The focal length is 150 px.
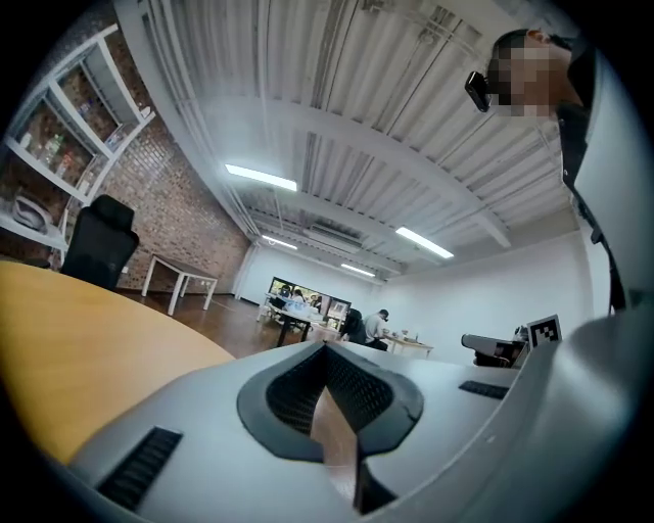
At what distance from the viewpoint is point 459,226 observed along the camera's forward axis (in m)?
2.19

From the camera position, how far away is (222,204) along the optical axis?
305.9cm

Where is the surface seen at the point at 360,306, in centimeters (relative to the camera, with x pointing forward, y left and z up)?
(518.5, -123.4, -156.8)

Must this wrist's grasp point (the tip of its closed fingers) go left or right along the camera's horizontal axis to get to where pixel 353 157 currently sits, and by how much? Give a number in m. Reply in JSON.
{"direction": "right", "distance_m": 0.369}

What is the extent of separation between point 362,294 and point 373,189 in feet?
12.45

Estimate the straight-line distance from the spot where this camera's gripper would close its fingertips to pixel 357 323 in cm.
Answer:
251.3

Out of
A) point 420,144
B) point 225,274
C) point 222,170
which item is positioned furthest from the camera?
point 225,274

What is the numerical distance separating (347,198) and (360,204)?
26.3cm

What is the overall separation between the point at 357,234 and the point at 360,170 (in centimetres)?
194.9

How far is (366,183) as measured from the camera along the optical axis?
85.30 inches

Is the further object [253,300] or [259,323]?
[253,300]

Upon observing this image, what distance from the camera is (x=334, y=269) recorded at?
5.23 m

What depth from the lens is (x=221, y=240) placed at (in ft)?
11.93

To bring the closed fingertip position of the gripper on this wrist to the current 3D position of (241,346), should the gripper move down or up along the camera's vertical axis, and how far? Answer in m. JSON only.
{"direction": "down", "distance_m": 1.133}

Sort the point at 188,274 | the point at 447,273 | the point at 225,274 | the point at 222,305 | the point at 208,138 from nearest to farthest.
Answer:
the point at 208,138 < the point at 188,274 < the point at 447,273 < the point at 222,305 < the point at 225,274

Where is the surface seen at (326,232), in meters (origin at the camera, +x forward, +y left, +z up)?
(3.624, -0.043, 0.703)

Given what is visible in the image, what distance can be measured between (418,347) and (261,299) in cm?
459.3

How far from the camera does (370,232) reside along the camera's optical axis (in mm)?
2973

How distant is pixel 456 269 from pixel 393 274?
7.651 feet

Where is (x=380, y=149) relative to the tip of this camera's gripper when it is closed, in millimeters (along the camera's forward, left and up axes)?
(1226, -567, 1210)

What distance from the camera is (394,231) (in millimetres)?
3032

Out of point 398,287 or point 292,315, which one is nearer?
point 292,315

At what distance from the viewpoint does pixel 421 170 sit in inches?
54.41

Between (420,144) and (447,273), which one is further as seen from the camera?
(447,273)

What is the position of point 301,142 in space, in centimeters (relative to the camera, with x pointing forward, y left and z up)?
(177.0, 30.4, 161.1)

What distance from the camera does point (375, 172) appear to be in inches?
75.26

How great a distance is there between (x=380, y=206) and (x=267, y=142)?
6.662 ft
